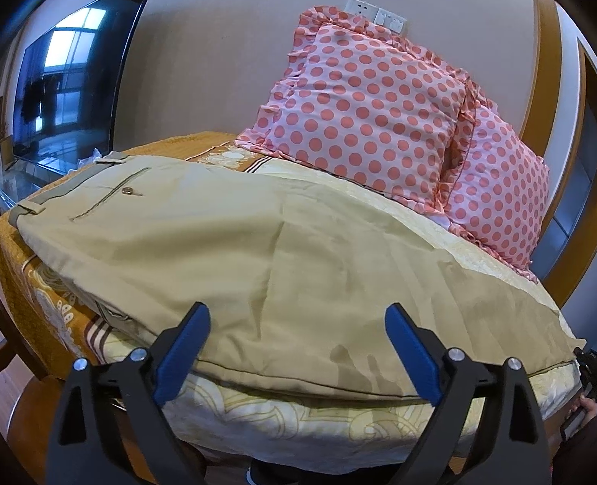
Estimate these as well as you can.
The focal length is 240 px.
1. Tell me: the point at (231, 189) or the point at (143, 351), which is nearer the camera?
The point at (143, 351).
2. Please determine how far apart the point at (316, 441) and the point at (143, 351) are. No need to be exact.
Approximately 9 cm.
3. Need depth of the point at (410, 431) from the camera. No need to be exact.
Approximately 9 cm.
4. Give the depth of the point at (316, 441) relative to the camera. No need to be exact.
Approximately 9 cm.
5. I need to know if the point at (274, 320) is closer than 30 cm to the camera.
Yes.
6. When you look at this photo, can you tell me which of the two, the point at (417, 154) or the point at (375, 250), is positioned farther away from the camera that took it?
The point at (417, 154).
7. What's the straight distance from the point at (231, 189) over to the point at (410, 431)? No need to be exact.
Approximately 25 cm.
